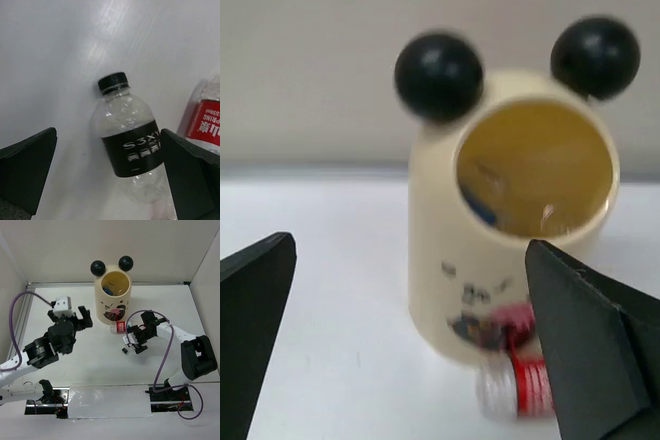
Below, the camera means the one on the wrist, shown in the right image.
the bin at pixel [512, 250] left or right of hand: right
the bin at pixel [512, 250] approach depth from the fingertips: 4.3 inches
